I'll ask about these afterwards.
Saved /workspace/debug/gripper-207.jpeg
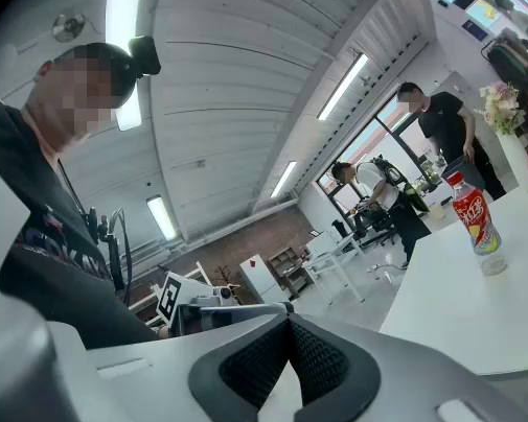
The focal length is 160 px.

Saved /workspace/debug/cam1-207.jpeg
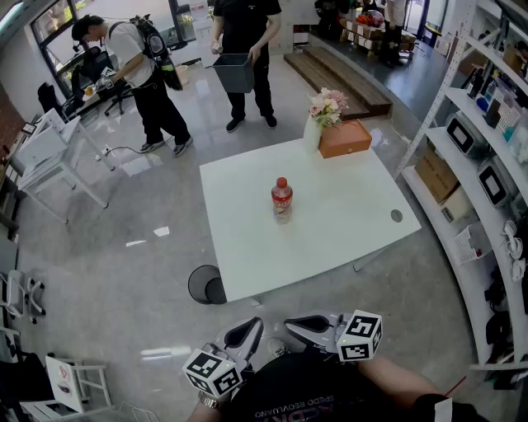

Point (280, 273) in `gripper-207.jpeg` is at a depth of 417 centimeters.
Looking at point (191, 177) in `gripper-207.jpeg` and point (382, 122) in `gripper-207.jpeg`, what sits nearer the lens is point (191, 177) in `gripper-207.jpeg`.
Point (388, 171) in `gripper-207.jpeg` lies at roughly 134 centimeters from the camera.
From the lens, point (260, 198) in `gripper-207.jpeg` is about 419 centimeters away.
